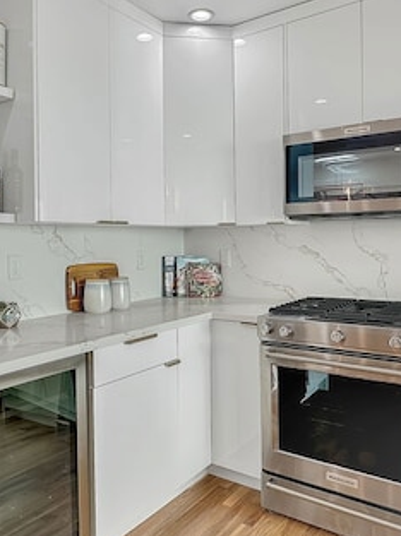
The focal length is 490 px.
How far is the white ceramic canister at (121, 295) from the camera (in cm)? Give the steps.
Opposite edges: (119, 277), (121, 310)
Actual size ≈ 17.4 cm
Size in the image = √((121 - 119)² + (310 - 277)²) = 33 px
Depth = focal length · actual size / size in the image = 490 · 17.4 / 33 = 258.4 cm
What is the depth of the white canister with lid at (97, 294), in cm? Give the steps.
Opposite edges: (97, 278), (97, 314)
Actual size ≈ 18.0 cm
Size in the image = 314 - 278 = 36 px
Depth = focal length · actual size / size in the image = 490 · 18.0 / 36 = 245.0 cm
